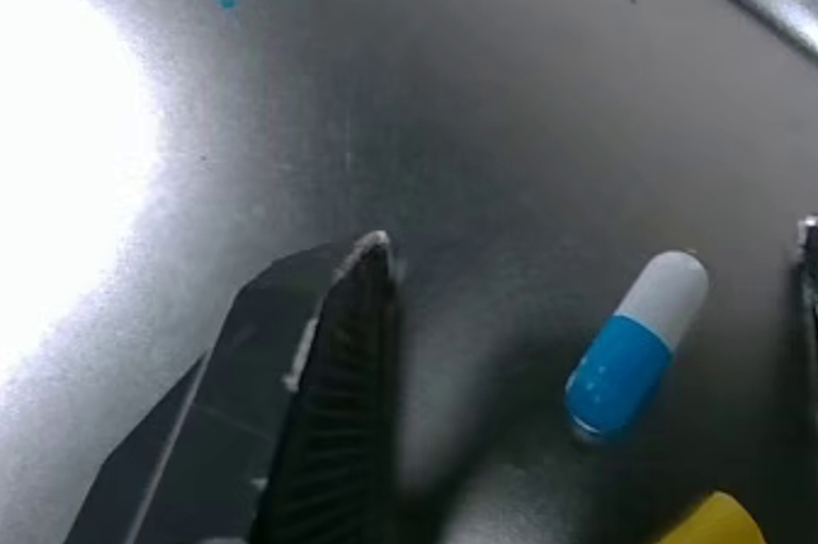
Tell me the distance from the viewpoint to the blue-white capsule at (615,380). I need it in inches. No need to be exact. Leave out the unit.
4
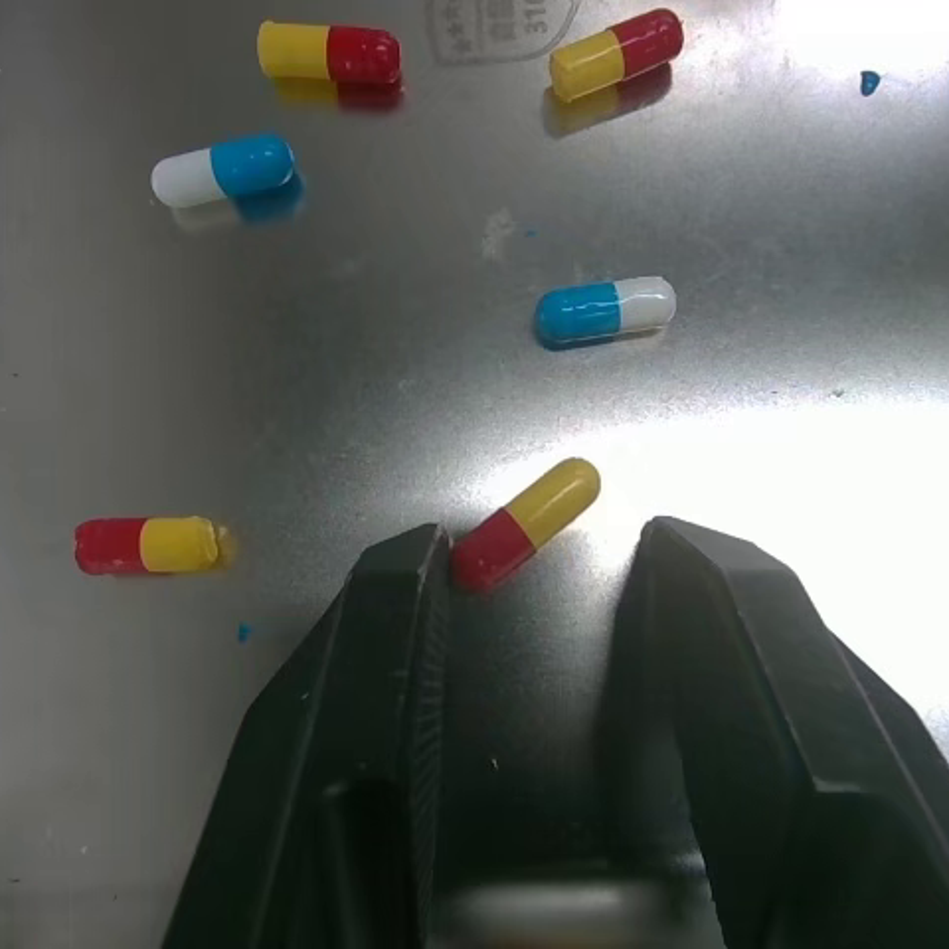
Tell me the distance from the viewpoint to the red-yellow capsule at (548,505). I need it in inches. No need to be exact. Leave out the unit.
4
